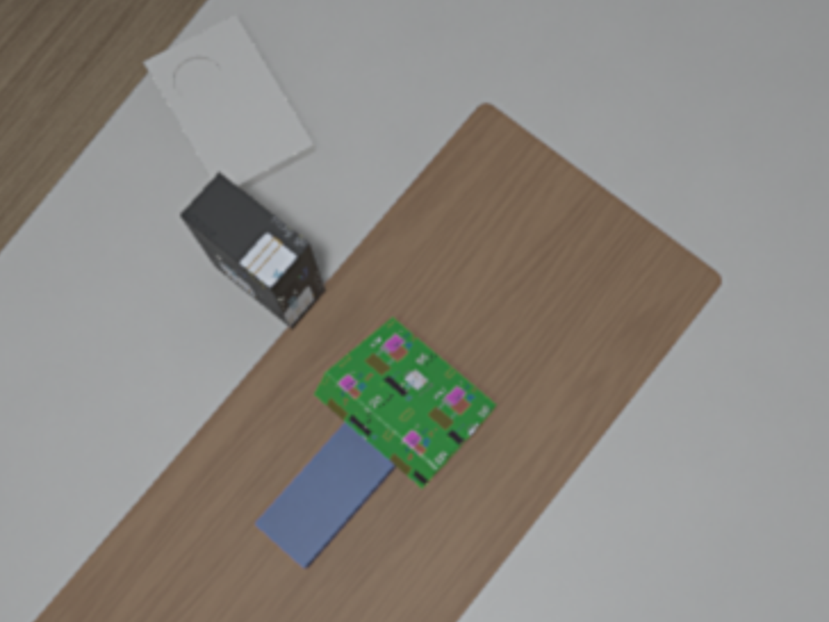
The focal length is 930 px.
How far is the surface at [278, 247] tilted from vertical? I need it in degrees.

90°

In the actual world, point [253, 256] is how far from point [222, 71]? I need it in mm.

203 mm

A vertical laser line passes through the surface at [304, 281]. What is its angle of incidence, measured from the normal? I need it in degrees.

90°

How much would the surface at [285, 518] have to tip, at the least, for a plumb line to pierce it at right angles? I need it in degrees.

0°

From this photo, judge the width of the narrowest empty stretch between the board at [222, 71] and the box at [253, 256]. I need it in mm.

29 mm

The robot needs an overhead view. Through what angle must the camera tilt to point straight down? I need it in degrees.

15°

